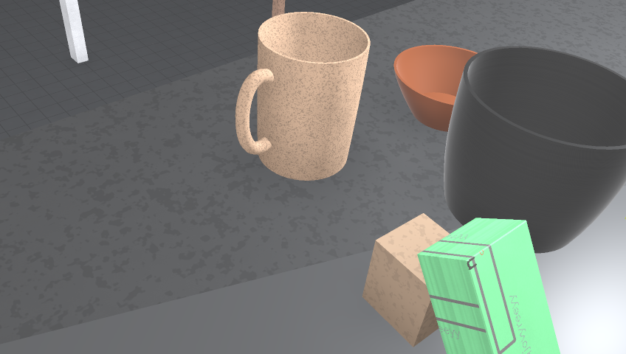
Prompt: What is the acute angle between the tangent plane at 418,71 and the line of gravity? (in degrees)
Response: 31°.

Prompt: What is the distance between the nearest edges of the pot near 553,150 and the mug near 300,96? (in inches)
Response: 2.6 inches.

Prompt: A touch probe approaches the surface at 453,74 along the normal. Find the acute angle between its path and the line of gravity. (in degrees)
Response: 59°.

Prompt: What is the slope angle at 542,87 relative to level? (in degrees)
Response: 87°.

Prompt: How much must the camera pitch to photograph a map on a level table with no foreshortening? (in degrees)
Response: 50°.

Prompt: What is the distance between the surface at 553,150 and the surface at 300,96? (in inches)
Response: 6.5 inches.

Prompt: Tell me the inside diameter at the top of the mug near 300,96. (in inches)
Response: 3.0 inches.

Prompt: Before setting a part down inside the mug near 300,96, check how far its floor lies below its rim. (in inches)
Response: 3.9 inches.

